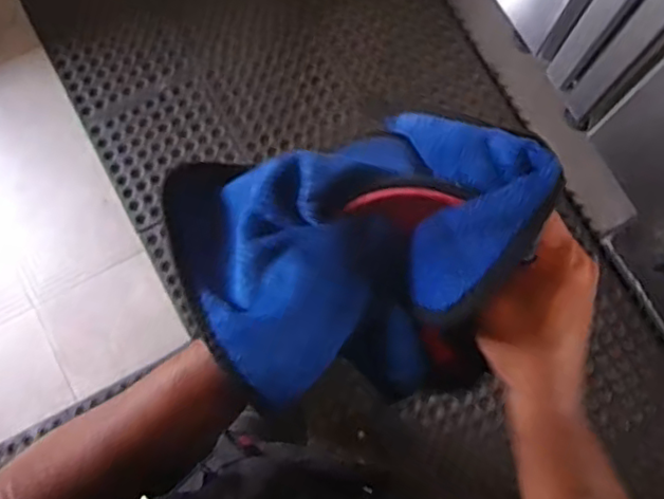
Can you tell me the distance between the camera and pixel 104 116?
1.630 metres

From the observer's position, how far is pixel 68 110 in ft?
5.365

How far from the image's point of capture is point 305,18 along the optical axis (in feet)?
5.482

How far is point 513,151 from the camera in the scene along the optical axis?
389 mm

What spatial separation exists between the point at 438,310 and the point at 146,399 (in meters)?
0.197

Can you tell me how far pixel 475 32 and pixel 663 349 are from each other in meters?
0.892

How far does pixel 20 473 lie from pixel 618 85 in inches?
48.76

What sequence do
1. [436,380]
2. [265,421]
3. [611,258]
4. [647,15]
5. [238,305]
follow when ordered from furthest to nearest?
[611,258] → [647,15] → [265,421] → [436,380] → [238,305]

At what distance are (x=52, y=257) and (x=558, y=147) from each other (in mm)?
1248

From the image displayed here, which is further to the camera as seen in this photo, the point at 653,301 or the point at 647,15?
the point at 653,301

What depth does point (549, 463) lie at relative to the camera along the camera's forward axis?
41.1cm

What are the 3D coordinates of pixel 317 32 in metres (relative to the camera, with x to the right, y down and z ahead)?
(-0.036, -0.542, 1.667)

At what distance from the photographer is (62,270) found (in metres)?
1.608

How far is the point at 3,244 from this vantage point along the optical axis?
1.682 metres

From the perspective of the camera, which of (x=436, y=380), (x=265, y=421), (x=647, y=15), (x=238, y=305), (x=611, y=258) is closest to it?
(x=238, y=305)

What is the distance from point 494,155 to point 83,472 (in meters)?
0.323

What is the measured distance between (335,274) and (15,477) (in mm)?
255

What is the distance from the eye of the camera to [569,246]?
39.0 cm

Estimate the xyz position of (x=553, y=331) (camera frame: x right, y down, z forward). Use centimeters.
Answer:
(12.7, 4.7, 38.4)

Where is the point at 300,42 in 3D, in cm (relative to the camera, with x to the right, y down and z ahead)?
(-7.8, -51.6, 166.8)

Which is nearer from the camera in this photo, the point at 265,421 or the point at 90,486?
the point at 90,486

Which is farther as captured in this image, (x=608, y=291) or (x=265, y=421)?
(x=608, y=291)

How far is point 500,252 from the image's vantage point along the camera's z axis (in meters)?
0.375
